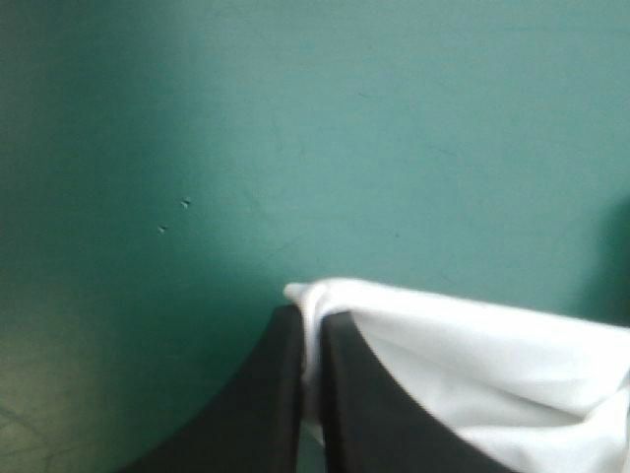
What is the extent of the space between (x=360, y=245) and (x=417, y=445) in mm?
139

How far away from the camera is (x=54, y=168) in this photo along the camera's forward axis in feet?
0.626

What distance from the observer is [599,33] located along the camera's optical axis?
237mm

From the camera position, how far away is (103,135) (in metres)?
0.196

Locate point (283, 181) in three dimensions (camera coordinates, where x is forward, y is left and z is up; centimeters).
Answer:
(20.2, 1.1, 1.3)

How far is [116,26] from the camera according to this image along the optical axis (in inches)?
8.08

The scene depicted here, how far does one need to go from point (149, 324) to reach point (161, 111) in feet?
0.280

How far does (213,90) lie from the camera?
0.206 metres

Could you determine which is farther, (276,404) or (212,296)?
(212,296)

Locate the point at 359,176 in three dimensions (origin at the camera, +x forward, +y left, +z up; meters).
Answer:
(0.207, -0.021, 0.015)

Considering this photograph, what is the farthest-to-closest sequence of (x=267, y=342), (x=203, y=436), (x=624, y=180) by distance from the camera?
(x=624, y=180) → (x=267, y=342) → (x=203, y=436)

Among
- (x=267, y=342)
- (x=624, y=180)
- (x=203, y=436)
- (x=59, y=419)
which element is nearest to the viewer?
(x=203, y=436)

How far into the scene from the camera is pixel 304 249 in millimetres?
198

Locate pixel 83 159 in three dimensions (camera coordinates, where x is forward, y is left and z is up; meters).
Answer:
(0.193, 0.089, 0.021)

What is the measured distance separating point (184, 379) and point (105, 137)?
100 millimetres

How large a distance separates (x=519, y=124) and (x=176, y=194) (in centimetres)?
15.4

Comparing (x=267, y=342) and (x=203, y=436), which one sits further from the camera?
(x=267, y=342)

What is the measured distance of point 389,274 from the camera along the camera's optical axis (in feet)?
0.659

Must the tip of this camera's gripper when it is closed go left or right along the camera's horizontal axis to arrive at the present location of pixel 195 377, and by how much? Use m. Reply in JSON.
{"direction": "left", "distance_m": 0.045}

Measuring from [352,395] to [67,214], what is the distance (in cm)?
15.1

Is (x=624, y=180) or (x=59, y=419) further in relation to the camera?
(x=624, y=180)

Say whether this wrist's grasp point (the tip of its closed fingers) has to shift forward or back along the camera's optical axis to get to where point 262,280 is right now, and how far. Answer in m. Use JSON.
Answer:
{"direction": "forward", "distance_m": 0.073}

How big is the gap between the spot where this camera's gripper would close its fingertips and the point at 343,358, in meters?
0.031

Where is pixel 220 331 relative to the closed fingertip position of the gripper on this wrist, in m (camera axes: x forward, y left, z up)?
(0.068, 0.036, -0.014)

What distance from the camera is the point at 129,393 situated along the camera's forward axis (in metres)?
0.180

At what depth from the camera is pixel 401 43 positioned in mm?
221
